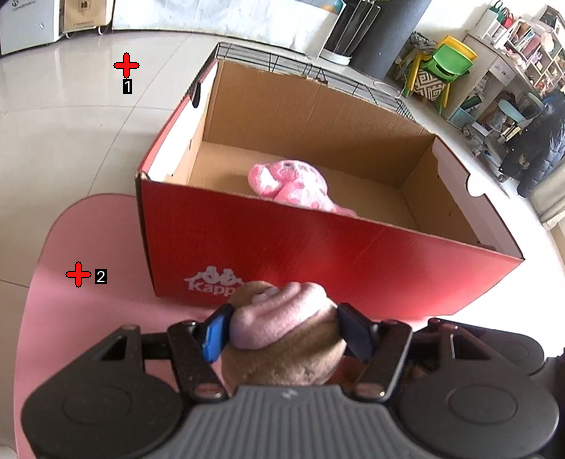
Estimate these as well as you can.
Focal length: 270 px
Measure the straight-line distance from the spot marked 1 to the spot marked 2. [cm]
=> 103.8
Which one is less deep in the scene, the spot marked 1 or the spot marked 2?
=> spot marked 2
